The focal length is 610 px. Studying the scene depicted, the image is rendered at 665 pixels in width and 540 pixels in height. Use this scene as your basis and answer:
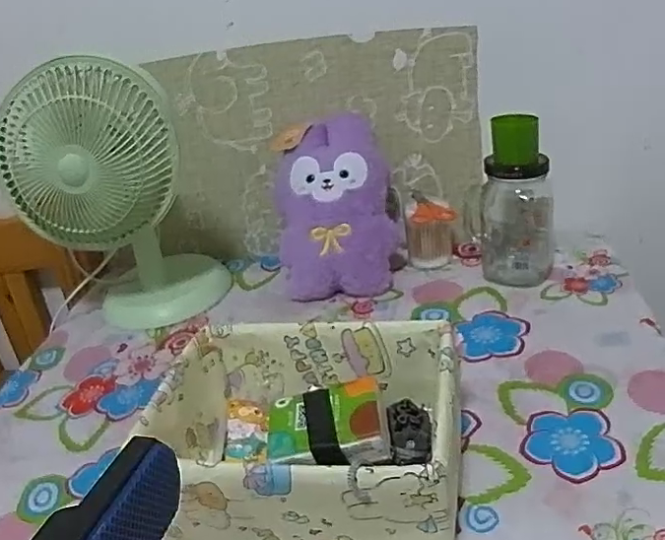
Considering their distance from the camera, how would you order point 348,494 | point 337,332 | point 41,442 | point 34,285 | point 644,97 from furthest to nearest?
point 34,285, point 644,97, point 41,442, point 337,332, point 348,494

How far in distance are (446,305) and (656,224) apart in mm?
351

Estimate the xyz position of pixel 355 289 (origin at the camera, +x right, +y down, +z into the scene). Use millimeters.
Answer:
(25, 22, 686)

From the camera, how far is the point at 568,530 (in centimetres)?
34.9

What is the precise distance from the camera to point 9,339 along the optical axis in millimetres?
943

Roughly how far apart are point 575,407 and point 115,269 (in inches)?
26.73

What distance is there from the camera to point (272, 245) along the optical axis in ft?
2.743

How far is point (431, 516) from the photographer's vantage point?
0.313m

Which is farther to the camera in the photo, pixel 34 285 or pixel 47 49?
pixel 34 285

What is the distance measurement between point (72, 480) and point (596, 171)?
0.697m

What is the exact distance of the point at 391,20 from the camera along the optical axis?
690 millimetres

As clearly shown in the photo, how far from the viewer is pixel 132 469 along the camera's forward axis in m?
0.101

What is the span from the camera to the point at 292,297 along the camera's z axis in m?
0.702

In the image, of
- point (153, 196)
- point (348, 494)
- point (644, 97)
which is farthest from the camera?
point (644, 97)

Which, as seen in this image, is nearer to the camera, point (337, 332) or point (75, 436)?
point (337, 332)

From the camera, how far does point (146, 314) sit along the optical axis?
701mm

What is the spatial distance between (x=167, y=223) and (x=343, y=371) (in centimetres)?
48.0

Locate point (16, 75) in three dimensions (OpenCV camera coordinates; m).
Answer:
(-0.471, -0.278, 0.771)

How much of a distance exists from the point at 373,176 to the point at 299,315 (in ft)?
0.589

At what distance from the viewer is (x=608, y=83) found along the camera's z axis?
2.229 ft

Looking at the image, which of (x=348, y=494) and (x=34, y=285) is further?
(x=34, y=285)

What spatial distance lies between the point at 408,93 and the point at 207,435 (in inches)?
18.98

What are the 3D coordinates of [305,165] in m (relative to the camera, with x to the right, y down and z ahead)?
(-0.032, -0.122, 0.704)
